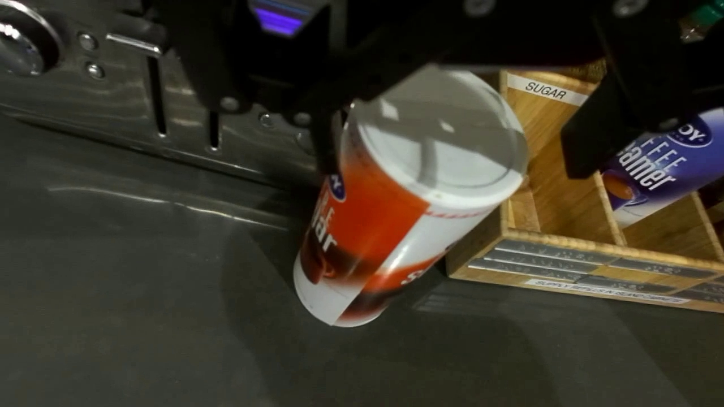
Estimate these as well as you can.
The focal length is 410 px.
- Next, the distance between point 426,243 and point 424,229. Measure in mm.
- They're about 14 mm apart.
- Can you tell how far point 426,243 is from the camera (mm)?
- About 206 mm from the camera.
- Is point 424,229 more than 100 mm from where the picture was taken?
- Yes.
